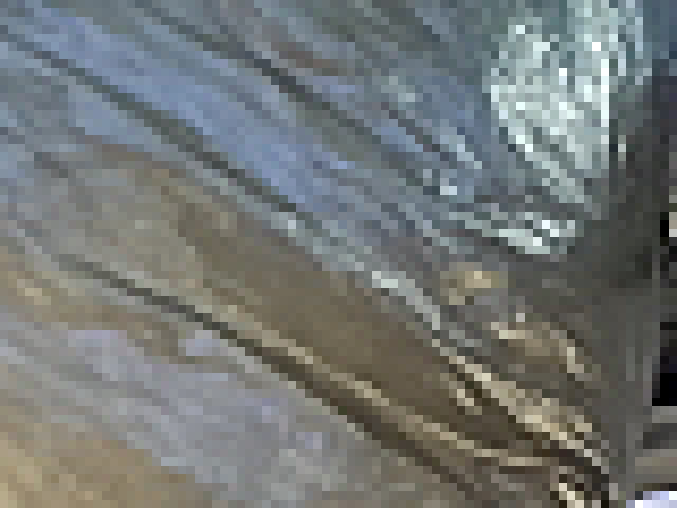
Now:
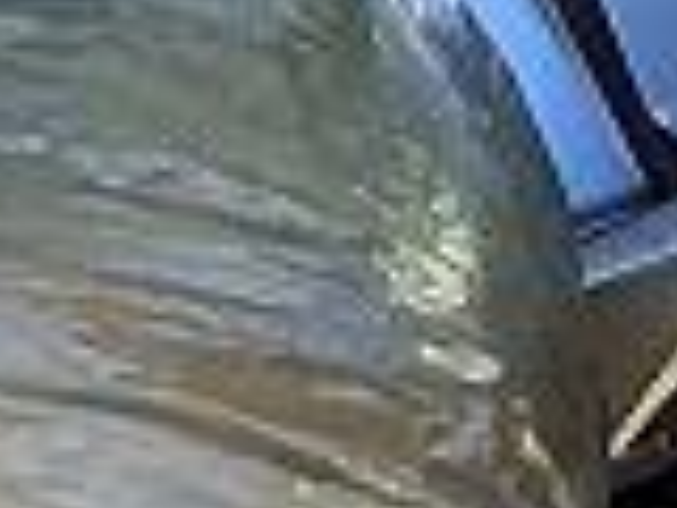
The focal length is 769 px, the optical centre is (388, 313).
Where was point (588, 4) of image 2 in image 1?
out of view
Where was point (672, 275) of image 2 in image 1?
out of view
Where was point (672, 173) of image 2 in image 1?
out of view
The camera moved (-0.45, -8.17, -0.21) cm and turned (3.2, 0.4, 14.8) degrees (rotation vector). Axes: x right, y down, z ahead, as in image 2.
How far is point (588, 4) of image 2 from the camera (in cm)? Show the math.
Same point in image 1: out of view, so can't triangulate
Depth ≈ 53.2 cm
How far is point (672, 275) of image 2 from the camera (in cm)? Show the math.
Same point in image 1: out of view, so can't triangulate
Depth ≈ 27.5 cm
